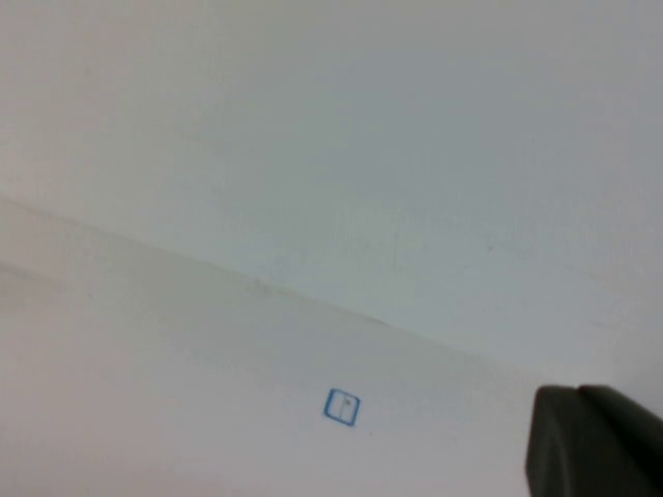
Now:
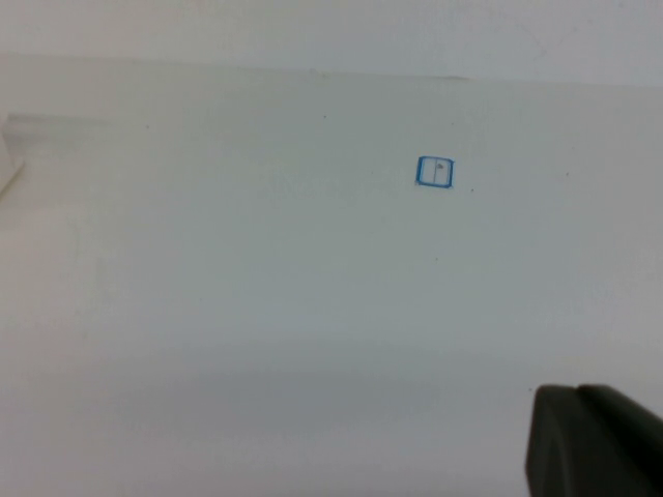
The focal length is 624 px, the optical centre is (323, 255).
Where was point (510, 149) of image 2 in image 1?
[410, 400]
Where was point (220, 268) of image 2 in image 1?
[116, 462]
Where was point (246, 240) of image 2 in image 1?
[150, 437]
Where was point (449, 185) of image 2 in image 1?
[351, 423]
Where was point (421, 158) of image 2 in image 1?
[332, 391]
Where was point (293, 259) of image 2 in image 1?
[191, 468]
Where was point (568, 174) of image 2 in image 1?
[456, 437]
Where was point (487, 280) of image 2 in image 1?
out of view
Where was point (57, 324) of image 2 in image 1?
out of view
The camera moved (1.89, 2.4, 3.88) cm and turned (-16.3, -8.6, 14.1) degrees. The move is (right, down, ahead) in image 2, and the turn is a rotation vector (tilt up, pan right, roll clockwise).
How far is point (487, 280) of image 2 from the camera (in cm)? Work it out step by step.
In image 1: out of view, so can't triangulate
Estimated depth ≈ 39.6 cm
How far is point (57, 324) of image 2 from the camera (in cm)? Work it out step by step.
In image 1: out of view, so can't triangulate
Estimated depth ≈ 35.4 cm
